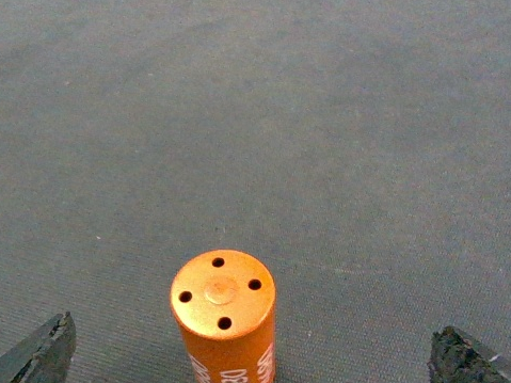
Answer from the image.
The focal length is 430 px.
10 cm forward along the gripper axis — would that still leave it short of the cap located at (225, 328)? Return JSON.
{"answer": false}
